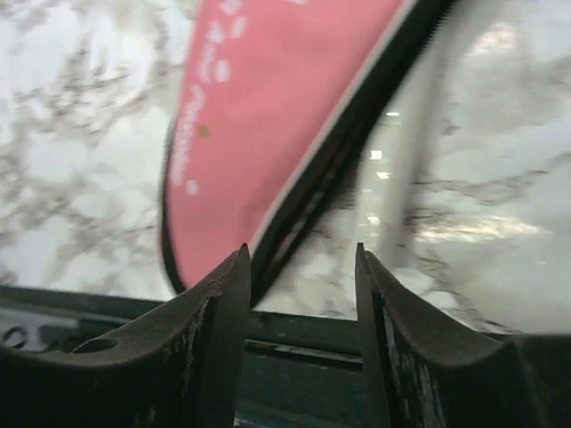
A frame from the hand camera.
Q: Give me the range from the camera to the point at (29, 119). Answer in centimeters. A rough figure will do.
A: 48 cm
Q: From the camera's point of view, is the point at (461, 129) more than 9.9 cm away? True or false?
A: true
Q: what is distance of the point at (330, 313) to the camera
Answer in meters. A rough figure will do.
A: 0.29 m
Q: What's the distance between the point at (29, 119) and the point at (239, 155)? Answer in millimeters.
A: 338 mm
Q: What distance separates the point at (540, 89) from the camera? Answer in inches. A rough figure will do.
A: 7 in
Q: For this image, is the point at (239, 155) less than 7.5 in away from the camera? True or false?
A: false
